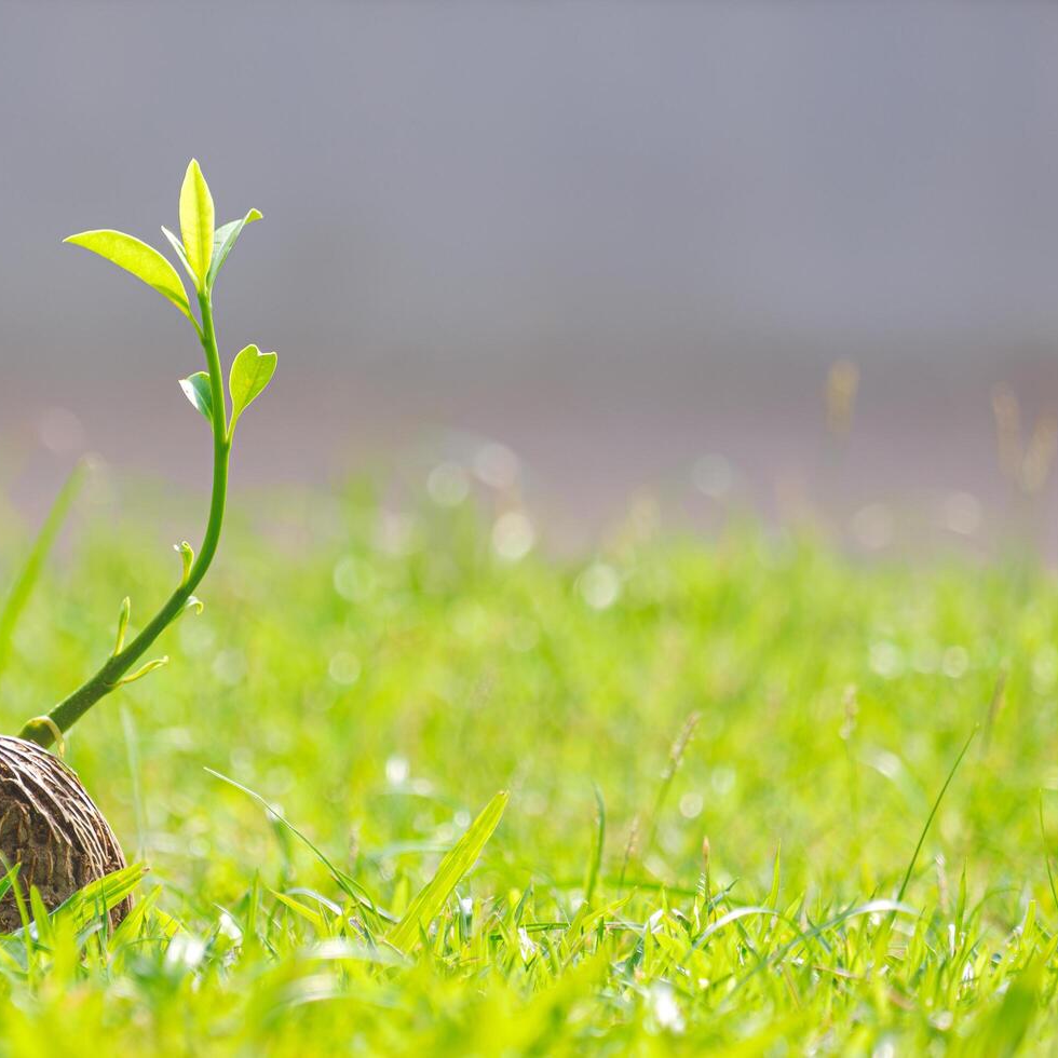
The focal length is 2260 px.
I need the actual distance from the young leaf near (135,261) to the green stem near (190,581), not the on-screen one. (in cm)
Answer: roughly 7.3 cm
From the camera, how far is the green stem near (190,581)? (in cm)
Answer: roughly 51.3 cm
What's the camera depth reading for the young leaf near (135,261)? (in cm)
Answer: roughly 50.8 cm
